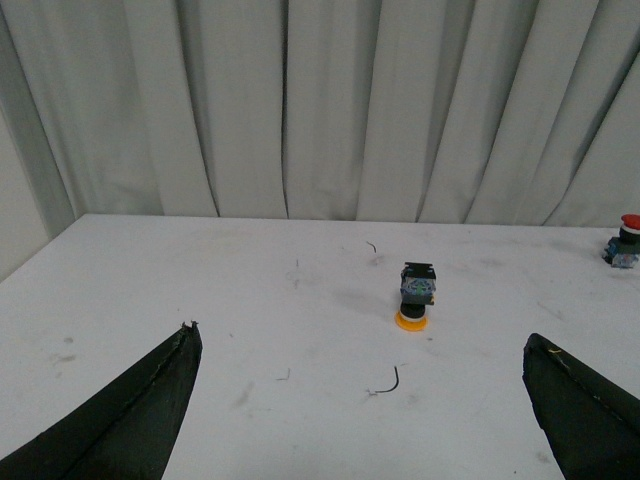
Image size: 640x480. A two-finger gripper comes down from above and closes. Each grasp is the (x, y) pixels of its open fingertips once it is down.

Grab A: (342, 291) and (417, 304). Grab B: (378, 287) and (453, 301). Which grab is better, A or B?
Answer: B

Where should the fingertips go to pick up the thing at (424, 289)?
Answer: [[389, 297], [437, 285]]

